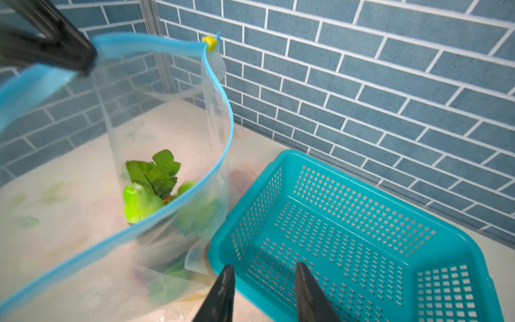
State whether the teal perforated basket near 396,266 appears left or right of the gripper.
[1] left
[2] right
2
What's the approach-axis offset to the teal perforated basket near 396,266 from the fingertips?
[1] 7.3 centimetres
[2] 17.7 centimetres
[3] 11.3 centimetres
2
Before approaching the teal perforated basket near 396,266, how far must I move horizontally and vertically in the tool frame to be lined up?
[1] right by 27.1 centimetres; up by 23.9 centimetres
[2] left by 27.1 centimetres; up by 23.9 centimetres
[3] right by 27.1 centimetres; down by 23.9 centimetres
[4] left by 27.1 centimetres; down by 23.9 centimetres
3
